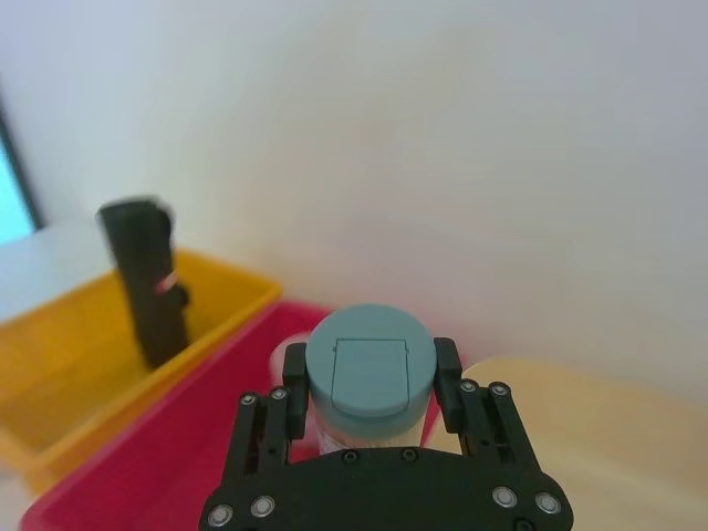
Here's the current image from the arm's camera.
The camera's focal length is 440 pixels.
Euclidean distance point <254, 187> to the garbage bag located at <145, 280> ... 17.0 centimeters
point <331, 505> or the garbage bag located at <145, 280> in front ... Point <331, 505>
point <201, 326> vs point <589, 360> depth delta ... 9.9 centimeters
measured depth of point <35, 193> ... 77.4 centimeters
which farther point <254, 187> vs point <162, 219> ... Point <254, 187>
